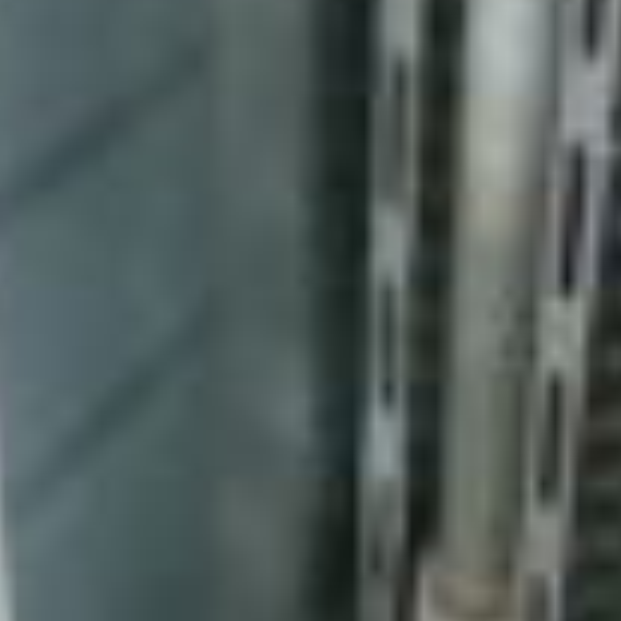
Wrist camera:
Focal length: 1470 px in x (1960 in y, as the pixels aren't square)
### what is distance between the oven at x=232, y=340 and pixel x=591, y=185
1.7 inches.

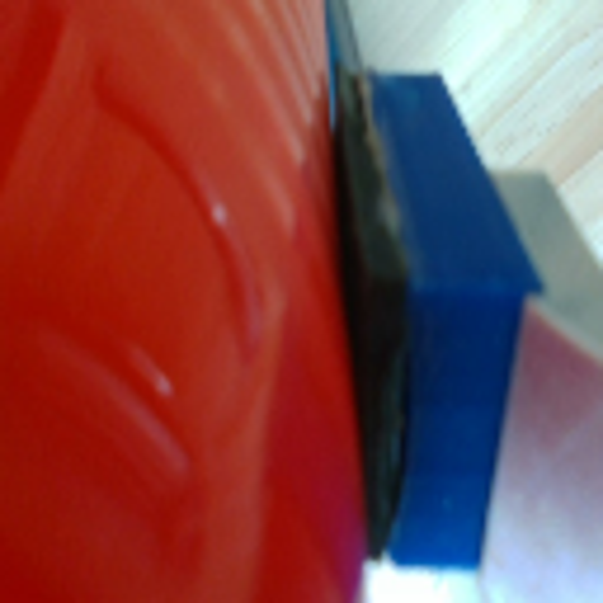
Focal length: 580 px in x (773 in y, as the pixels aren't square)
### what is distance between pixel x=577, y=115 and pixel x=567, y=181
1.6 inches.

